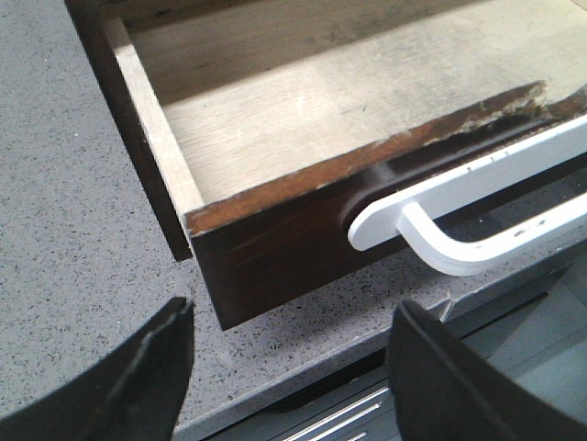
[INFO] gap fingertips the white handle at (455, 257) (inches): 2.7
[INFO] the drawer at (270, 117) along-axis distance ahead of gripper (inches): 6.8
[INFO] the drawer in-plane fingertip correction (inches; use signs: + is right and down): [-0.5, -1.0]
